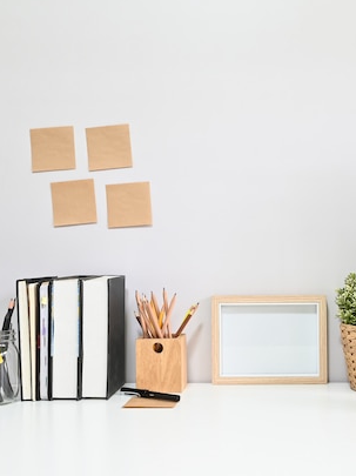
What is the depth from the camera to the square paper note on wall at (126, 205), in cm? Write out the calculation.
Edge pixels: (106, 205), (151, 205)
True size across the view: about 9.4 cm
Size in pixels = 151 - 106 = 45 px
Focal length: about 710 px
Distance = focal length * true size / size in pixels = 710 * 9.4 / 45 = 148.3 cm
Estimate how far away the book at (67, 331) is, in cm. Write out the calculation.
Edge pixels: (66, 277), (64, 399)
True size across the view: about 22.3 cm
Size in pixels = sqrt((66 - 64)^2 + (399 - 277)^2) = 122 px
Distance = focal length * true size / size in pixels = 710 * 22.3 / 122 = 129.8 cm
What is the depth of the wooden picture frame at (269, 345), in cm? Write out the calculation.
Edge pixels: (211, 338), (327, 338)
True size across the view: about 23.8 cm
Size in pixels = 327 - 211 = 116 px
Distance = focal length * true size / size in pixels = 710 * 23.8 / 116 = 145.7 cm
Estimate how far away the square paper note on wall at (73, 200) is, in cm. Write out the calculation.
Edge pixels: (71, 180), (75, 225)
True size across the view: about 9.5 cm
Size in pixels = sqrt((75 - 71)^2 + (225 - 180)^2) = 45 px
Distance = focal length * true size / size in pixels = 710 * 9.5 / 45 = 149.9 cm
